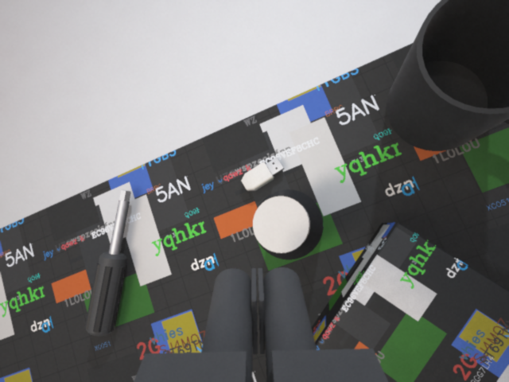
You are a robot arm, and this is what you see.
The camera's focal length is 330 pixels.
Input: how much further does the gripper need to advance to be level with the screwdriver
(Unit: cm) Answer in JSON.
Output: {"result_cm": 15.3}
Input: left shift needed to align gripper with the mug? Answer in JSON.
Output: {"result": false}
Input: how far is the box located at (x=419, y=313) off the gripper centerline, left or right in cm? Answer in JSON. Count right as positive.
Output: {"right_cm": 10.1}
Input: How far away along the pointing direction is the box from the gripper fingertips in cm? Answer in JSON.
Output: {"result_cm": 6.5}
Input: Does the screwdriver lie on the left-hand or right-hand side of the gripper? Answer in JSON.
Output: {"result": "left"}
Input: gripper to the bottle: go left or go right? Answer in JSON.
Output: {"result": "right"}
